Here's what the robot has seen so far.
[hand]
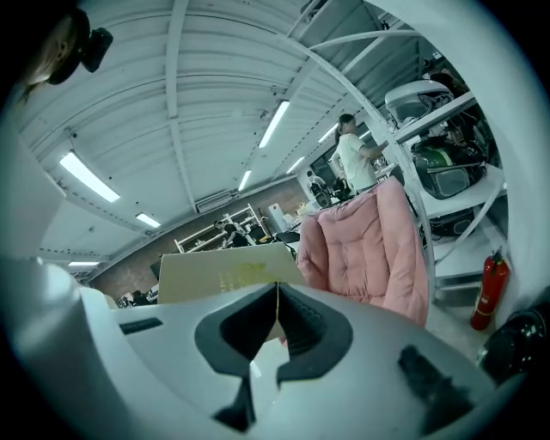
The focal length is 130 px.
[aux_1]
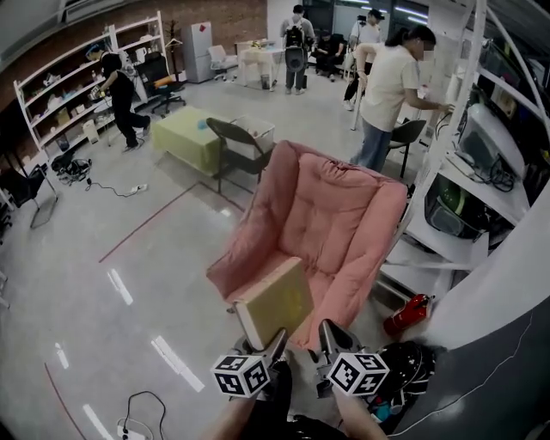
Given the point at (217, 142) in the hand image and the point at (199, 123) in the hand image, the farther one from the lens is the point at (217, 142) in the hand image.
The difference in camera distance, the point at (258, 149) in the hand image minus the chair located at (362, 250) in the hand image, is 2.61 meters.
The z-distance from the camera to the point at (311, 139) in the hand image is 4.09 meters.
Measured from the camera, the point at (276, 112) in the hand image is 1.86 meters away.
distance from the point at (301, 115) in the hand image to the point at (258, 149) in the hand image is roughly 1.46 meters
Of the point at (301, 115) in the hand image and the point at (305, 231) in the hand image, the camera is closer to the point at (305, 231) in the hand image.
